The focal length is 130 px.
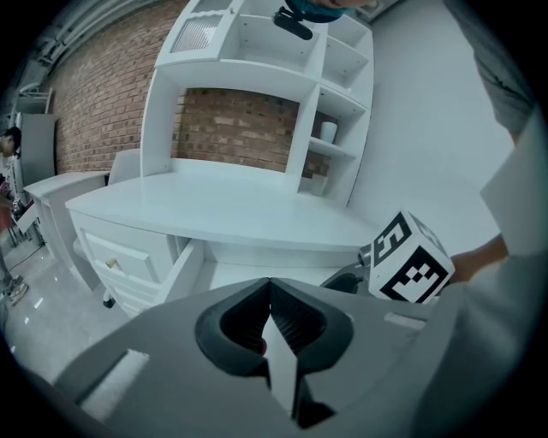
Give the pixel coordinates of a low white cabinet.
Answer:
[111, 257]

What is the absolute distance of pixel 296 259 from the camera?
318 mm

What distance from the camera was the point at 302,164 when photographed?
508 mm

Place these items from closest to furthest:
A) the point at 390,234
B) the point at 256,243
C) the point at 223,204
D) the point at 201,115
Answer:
the point at 390,234 → the point at 256,243 → the point at 223,204 → the point at 201,115

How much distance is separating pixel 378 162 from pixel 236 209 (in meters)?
0.987

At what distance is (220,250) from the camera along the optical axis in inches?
11.03

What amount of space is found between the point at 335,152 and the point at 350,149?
0.316 feet

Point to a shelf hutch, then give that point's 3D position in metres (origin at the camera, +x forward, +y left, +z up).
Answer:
(338,111), at (0.537, -0.354, 0.571)

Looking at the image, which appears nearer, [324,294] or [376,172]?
[324,294]

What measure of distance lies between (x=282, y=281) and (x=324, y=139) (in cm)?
68.4

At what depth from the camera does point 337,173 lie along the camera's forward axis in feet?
2.167

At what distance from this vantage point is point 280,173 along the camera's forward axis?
0.732 metres

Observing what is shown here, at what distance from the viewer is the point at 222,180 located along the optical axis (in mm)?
584

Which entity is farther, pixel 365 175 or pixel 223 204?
pixel 365 175

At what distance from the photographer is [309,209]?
393mm

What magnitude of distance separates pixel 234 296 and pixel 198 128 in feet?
3.019

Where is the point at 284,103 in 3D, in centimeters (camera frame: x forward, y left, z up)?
(63.7, -7.1, 70.0)

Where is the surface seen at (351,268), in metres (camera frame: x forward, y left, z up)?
(0.177, -0.123, -0.080)

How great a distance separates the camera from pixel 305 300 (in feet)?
0.223
